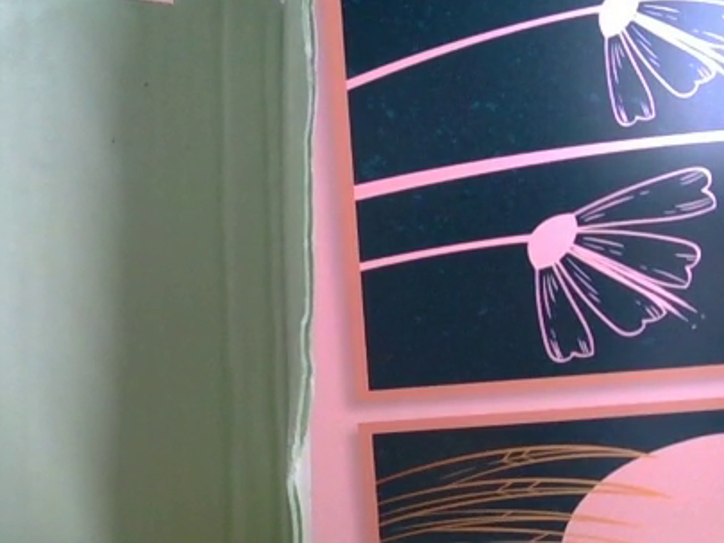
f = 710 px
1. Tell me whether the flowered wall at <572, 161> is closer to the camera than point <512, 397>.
Yes
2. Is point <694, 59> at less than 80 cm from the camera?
Yes
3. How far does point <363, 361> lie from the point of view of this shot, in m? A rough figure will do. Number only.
0.55
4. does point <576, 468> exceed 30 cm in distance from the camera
Yes
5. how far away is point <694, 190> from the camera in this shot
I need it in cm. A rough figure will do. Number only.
51
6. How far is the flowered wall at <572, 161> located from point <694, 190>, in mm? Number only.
87
